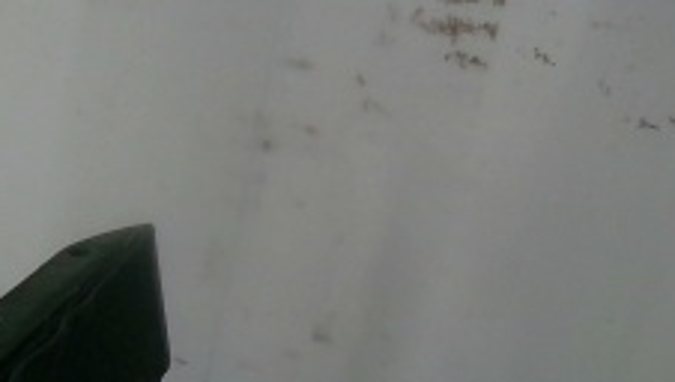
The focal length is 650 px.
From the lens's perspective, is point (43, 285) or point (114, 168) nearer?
point (43, 285)

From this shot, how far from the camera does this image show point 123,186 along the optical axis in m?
0.254

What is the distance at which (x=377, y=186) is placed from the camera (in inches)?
9.44

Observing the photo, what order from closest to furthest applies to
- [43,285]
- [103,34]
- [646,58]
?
[43,285], [646,58], [103,34]

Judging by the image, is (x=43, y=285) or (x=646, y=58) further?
(x=646, y=58)

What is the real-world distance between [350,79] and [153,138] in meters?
0.078

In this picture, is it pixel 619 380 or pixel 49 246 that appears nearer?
pixel 619 380

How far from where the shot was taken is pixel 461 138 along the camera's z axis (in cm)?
23.3

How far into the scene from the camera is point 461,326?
0.798 ft

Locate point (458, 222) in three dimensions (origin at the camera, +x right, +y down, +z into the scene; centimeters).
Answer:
(4.5, 1.2, 23.8)

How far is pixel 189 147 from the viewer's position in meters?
0.248

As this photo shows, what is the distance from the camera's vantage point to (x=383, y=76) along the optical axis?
234 mm

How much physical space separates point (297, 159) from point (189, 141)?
4.1cm

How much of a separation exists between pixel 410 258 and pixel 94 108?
0.431 ft

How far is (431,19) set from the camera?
0.229m

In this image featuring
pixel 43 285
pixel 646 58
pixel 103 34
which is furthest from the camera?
pixel 103 34

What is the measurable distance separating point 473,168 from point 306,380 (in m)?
0.106

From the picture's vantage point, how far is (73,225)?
259 millimetres

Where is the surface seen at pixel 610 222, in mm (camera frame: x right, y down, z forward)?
(100, 11, 230)

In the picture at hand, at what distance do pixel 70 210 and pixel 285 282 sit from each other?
8.8 cm

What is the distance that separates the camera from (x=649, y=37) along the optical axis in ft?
0.720

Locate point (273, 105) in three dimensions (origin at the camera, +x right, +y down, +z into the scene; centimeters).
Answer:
(-2.3, -3.1, 24.1)

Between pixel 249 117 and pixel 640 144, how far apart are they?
142 millimetres
